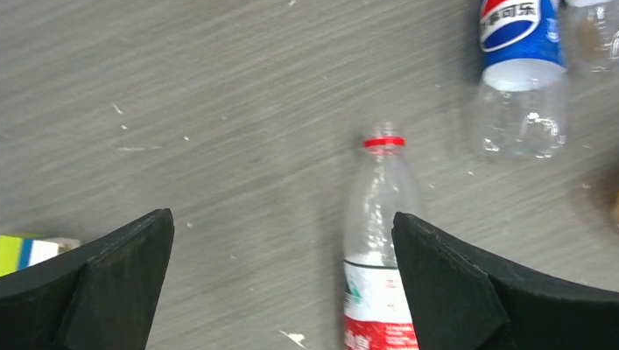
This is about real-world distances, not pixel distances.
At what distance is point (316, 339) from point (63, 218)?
23.5 centimetres

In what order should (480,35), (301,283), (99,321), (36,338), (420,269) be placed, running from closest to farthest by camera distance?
(36,338) → (99,321) → (420,269) → (301,283) → (480,35)

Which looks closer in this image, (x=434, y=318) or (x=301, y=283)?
(x=434, y=318)

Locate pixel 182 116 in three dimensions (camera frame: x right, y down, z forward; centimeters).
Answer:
(-11.0, -5.0, 32.0)

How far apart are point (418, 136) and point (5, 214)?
14.12 inches

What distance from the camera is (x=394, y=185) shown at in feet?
0.917

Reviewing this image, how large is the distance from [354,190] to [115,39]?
24.8 centimetres

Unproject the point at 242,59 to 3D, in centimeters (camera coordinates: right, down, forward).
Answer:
(-5.9, -10.0, 32.5)

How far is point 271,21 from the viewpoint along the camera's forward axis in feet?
1.080

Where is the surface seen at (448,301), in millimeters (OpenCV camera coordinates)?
(36, 33, 100)

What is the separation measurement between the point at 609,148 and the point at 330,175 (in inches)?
9.24

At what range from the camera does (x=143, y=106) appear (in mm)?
319

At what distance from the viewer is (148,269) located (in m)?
0.120

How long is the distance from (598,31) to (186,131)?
0.331 meters

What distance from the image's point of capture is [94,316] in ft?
0.284

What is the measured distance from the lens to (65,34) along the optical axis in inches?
12.71

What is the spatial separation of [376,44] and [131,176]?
0.240 m

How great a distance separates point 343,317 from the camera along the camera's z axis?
0.309 m

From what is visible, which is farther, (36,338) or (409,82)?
(409,82)

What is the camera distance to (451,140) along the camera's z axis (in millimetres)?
324

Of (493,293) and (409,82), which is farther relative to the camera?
(409,82)

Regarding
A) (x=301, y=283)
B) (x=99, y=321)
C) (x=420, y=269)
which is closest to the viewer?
(x=99, y=321)

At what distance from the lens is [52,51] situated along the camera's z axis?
0.321m
